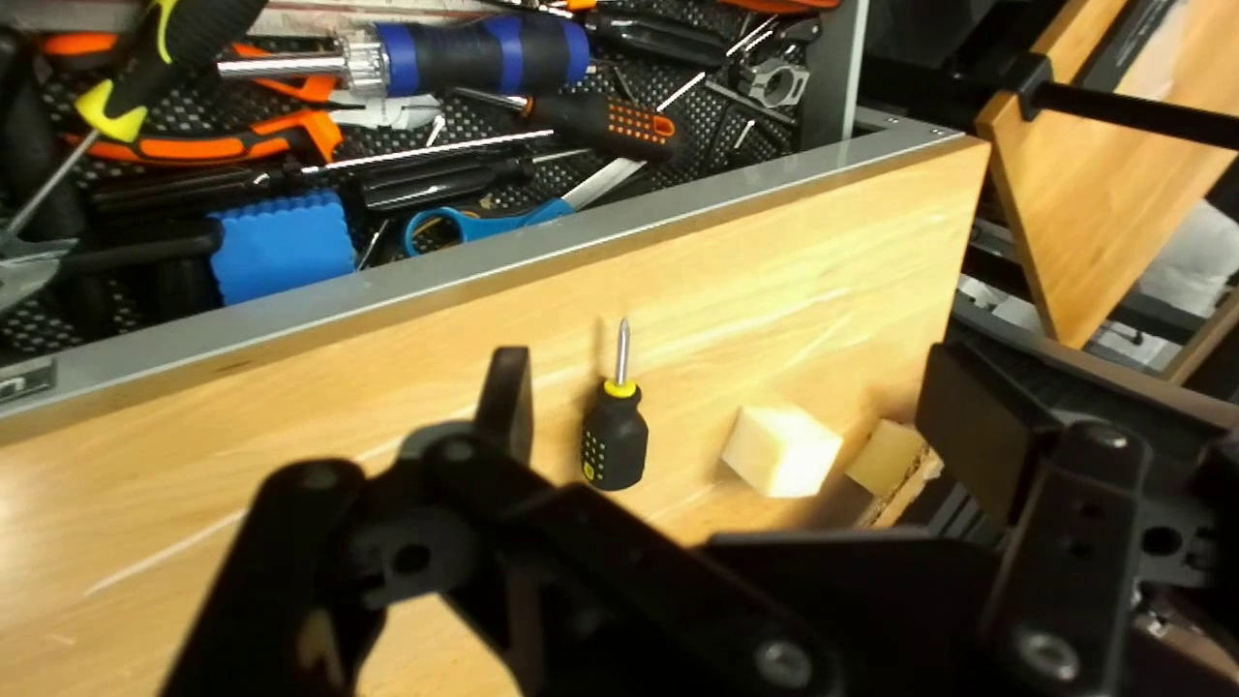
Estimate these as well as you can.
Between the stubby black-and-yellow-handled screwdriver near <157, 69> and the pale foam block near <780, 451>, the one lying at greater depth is the pale foam block.
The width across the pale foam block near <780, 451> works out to seven centimetres.
